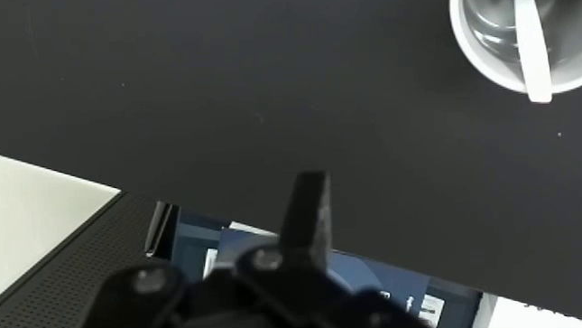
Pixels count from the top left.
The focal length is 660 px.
In this photo, does the spoon at pixel (534,49) lie less than 25 in from the point the shot was taken from? -> yes
Quick one: depth of the surface at (200,260)? -> about 32.0 in
How far is the surface at (470,235) from me, looking through this camera? -> about 18.2 in
how far apart the surface at (470,235) and the spoon at pixel (534,49) -> about 7.5 in
depth from camera for the surface at (145,129) -> about 19.0 in
Which one's further back, the surface at (69,295) or the surface at (380,14)? -> the surface at (69,295)
For this image, determine the depth of the surface at (226,101). -> about 18.2 in
How much distance separates the camera from the surface at (45,17)? -> about 18.4 in
